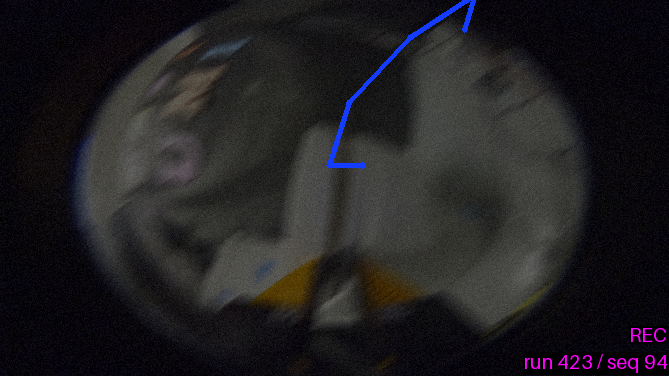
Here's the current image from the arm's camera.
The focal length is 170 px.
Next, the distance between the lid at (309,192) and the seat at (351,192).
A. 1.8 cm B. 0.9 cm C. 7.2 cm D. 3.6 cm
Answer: D.
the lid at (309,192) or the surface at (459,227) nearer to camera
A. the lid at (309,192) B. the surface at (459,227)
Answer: A.
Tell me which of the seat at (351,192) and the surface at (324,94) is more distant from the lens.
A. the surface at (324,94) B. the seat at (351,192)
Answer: A.
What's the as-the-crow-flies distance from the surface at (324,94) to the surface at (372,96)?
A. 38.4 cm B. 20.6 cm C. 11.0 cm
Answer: B.
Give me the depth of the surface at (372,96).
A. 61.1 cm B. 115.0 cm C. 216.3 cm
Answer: A.
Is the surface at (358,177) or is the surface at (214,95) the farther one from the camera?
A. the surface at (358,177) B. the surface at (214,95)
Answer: B.
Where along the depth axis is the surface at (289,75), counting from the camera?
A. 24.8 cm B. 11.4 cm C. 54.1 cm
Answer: C.
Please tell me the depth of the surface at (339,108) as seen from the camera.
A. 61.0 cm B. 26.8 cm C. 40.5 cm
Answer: A.
